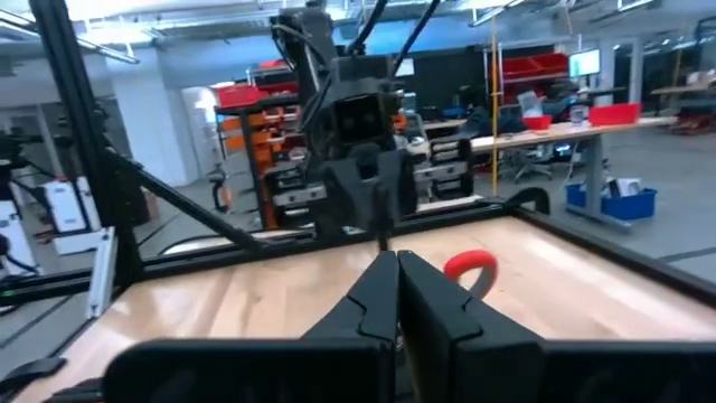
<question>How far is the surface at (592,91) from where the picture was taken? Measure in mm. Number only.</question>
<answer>4564</answer>
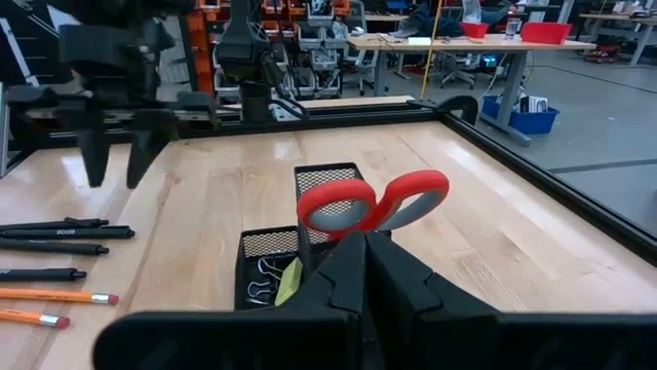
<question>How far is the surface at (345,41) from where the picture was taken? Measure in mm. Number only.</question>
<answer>2107</answer>
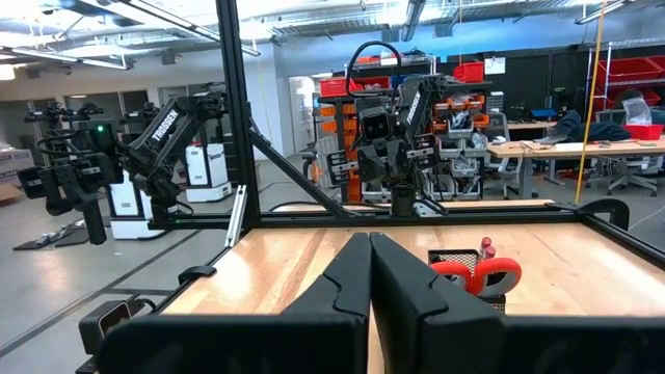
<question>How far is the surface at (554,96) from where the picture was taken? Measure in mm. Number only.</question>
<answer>4337</answer>
